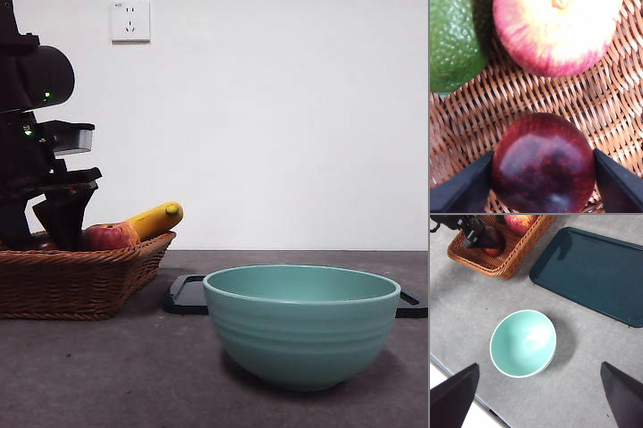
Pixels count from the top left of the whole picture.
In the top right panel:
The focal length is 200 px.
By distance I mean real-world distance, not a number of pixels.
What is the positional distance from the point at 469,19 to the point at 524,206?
0.100 meters

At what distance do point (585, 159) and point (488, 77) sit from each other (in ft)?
0.323

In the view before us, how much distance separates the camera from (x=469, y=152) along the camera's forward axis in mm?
158

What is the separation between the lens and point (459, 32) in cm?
10.9

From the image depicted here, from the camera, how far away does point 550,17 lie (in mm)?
94

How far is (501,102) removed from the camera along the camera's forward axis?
0.161m

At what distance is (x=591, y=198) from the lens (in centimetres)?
16.6

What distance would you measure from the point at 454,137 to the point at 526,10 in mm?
109

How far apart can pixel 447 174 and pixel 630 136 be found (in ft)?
0.454

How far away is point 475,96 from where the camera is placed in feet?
0.519

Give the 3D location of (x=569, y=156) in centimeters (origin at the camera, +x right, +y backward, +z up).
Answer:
(1.6, -9.6, -2.4)

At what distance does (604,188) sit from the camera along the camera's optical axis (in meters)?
0.101

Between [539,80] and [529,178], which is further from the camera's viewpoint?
[539,80]

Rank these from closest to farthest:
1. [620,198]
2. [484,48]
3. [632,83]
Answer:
[620,198], [484,48], [632,83]

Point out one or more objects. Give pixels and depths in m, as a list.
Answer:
- plum [543,162]: 0.095 m
- avocado [441,42]: 0.109 m

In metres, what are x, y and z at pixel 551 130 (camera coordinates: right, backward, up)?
(0.007, -0.101, -0.012)

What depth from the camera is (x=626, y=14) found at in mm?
128

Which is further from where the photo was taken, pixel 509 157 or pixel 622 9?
pixel 622 9
